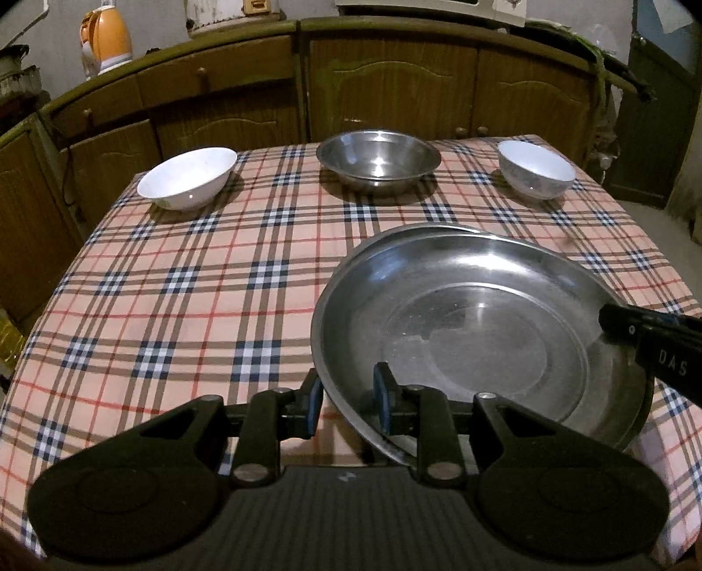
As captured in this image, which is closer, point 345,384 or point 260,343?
point 345,384

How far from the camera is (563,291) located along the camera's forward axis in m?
0.217

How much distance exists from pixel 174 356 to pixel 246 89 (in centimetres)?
61.8

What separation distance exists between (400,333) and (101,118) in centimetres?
89.9

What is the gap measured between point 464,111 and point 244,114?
50.7cm

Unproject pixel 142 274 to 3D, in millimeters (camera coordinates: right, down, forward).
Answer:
(-242, -30, 327)

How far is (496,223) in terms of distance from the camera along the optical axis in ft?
1.257

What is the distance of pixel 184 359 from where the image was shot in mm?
256

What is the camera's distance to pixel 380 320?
8.45 inches

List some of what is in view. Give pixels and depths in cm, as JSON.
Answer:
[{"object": "white bowl", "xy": [189, 178], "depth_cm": 43.8}, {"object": "steel bowl", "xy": [376, 160], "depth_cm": 45.8}, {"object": "checked tablecloth", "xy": [184, 281], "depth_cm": 32.0}, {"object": "wide steel plate", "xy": [460, 317], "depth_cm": 22.2}]

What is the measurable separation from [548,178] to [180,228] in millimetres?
495

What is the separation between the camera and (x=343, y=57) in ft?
1.808

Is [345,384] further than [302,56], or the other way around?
[302,56]

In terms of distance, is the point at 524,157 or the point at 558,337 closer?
the point at 558,337

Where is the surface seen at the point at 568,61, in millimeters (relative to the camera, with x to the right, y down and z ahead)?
(522, -570, 489)

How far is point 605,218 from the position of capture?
1.316ft

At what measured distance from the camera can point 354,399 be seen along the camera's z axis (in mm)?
162

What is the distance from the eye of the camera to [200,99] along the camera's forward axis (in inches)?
23.30
